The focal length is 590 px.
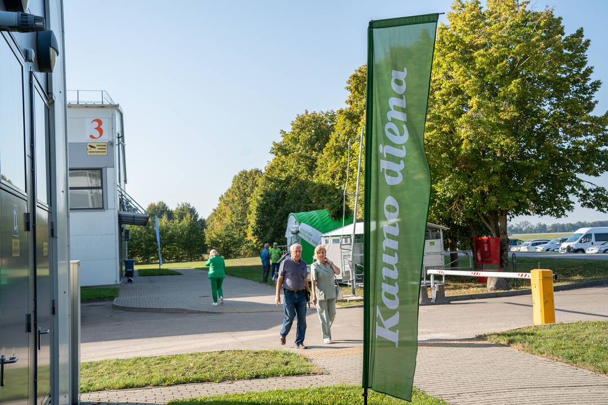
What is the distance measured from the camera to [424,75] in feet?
16.4

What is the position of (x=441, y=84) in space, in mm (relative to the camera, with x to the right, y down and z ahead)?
(5287, -4530, 22734)

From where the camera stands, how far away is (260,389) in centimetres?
725

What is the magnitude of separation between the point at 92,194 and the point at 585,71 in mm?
22372

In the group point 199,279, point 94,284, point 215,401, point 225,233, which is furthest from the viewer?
point 225,233

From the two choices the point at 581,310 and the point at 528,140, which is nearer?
the point at 581,310

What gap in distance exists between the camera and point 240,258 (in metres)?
74.4

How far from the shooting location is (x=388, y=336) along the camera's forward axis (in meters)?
4.95

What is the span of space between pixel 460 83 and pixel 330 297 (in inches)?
540

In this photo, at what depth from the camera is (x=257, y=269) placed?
1636 inches

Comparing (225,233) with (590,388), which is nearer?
(590,388)

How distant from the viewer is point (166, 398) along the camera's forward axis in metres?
6.91

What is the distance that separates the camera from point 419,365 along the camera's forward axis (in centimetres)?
845

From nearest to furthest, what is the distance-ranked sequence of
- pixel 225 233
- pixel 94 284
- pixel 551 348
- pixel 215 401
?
pixel 215 401 < pixel 551 348 < pixel 94 284 < pixel 225 233

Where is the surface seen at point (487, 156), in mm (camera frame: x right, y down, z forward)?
(6787, -1699, 21922)

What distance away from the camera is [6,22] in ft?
9.22

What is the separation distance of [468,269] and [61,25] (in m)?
29.6

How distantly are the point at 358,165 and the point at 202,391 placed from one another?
53.1 feet

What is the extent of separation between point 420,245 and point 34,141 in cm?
304

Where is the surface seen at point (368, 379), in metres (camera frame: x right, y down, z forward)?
(0.55, 1.52, 5.08)

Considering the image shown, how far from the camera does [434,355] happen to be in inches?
363

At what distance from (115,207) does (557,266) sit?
22.0m

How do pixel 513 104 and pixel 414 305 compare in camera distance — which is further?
pixel 513 104
